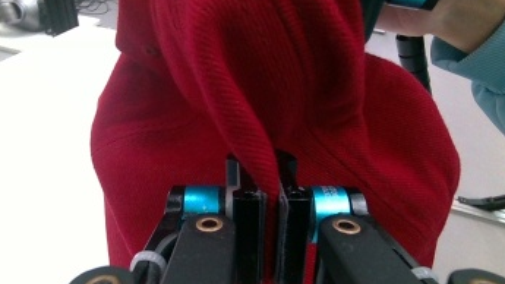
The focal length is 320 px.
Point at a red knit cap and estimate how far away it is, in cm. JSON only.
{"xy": [246, 78], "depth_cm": 10.4}
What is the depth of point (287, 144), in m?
0.115
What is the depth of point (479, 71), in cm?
19.2
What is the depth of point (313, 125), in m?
0.127
